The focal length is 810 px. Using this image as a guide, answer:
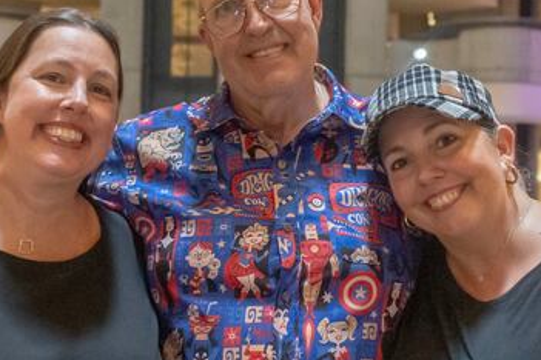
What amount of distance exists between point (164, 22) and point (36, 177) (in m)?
11.5

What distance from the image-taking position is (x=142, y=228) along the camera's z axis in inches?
95.9

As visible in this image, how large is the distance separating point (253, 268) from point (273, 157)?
352mm

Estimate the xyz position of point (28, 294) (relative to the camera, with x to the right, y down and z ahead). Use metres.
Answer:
(-0.60, 0.29, 2.02)

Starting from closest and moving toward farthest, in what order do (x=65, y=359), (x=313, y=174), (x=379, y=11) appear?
(x=65, y=359)
(x=313, y=174)
(x=379, y=11)

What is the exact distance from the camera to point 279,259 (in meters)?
2.28

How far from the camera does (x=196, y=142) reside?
97.9 inches

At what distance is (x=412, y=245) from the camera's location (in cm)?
236

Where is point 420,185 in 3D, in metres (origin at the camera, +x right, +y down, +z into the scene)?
(0.37, 0.01, 2.01)

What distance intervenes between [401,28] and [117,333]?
1376cm

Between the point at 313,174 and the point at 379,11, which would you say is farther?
the point at 379,11

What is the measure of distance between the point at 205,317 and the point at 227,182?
1.34 feet

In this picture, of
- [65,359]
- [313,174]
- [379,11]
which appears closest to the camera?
[65,359]

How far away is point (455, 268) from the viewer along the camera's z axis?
2133mm

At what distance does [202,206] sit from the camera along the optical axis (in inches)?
94.7

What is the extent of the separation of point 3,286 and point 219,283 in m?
0.60

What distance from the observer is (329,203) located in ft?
7.73

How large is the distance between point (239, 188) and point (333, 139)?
0.32 metres

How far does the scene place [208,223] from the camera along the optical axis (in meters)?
2.38

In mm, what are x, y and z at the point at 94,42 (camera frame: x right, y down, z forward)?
(-463, -364, 2121)

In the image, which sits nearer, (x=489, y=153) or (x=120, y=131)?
(x=489, y=153)

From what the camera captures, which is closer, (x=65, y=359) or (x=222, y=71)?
(x=65, y=359)

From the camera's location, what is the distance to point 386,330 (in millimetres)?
2275
